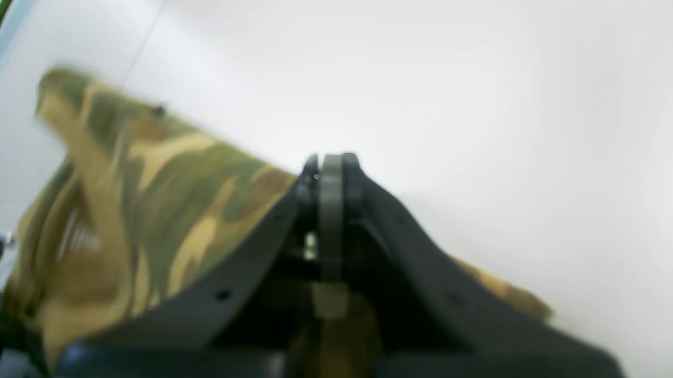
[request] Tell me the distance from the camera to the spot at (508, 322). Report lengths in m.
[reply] 0.053 m.
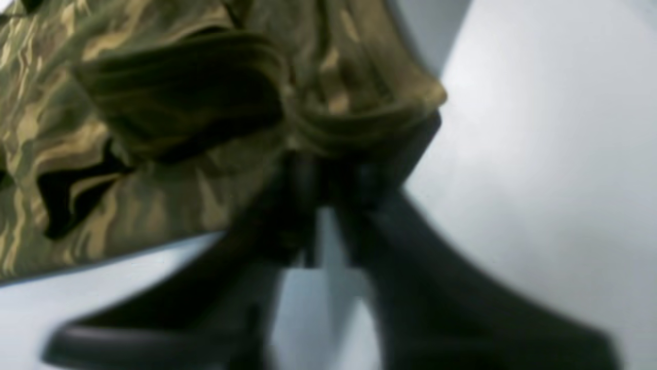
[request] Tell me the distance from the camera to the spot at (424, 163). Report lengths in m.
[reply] 0.116 m.
